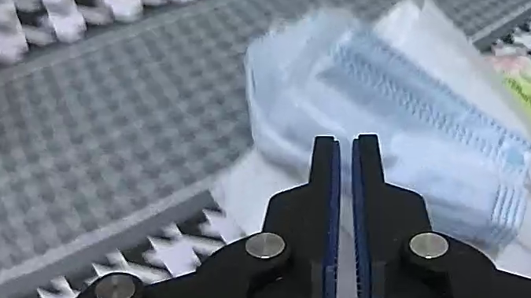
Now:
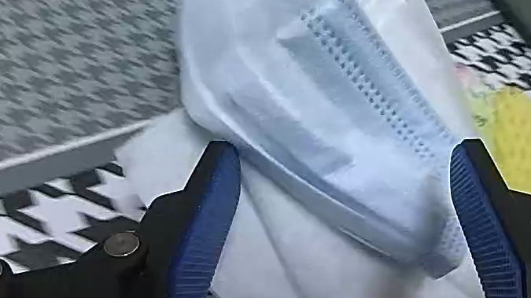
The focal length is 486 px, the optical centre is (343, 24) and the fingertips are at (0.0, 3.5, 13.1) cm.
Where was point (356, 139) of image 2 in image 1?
[400, 141]
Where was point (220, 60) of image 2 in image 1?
[276, 102]
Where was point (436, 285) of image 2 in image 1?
[505, 253]
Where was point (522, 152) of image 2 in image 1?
out of view
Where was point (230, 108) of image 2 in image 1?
[291, 138]
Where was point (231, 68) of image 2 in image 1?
[284, 107]
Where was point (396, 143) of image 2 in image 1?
[440, 136]
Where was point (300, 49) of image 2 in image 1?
[334, 78]
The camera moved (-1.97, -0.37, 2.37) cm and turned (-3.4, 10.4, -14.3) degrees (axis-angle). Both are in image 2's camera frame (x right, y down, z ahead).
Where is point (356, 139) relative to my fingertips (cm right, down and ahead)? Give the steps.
Same point in image 1: (400, 141)
Lens distortion: small
Without the rotation = (400, 141) rotated by (3.4, -10.4, 14.3) degrees = (285, 111)
Shift in x = 285 - 356 = -71 px
Pixels from centre = 285 - 343 = -58 px
Depth = (focal length * move right - pixels from centre * move ahead) / shift = (486 * (-1.97) - (-58) * 2.37) / (-71) = (-957.42 - (-137.46)) / (-71) = -819.96 / (-71) = 11.5 cm
Right of the camera = (x - centre x) * depth / focal length = (356 - 343) * 11.5 / 486 = 0.3 cm
Down from the camera = (y - centre y) * depth / focal length = (139 - 24) * 11.5 / 486 = 2.7 cm
Offset = (right, down, depth) - fingertips = (0.3, 2.7, 11.5) - (0.0, 3.5, 13.1) = (0.3, -0.8, -1.6) cm
Between the fingers? maybe
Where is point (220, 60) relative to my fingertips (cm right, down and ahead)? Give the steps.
Same point in image 1: (276, 102)
Lens distortion: small
Without the rotation = (276, 102) rotated by (3.4, -10.4, 14.3) degrees = (170, 45)
Shift in x = 170 - 220 = -50 px
Pixels from centre = 170 - 343 = -173 px
Depth = (focal length * move right - pixels from centre * move ahead) / shift = (486 * (-1.97) - (-173) * 2.37) / (-50) = (-957.42 - (-410.01)) / (-50) = -547.41 / (-50) = 10.9 cm
Right of the camera = (x - centre x) * depth / focal length = (220 - 343) * 10.9 / 486 = -2.8 cm
Down from the camera = (y - centre y) * depth / focal length = (60 - 24) * 10.9 / 486 = 0.8 cm
Offset = (right, down, depth) - fingertips = (-2.8, 0.8, 10.9) - (0.0, 3.5, 13.1) = (-2.8, -2.7, -2.2) cm
Between the fingers? no
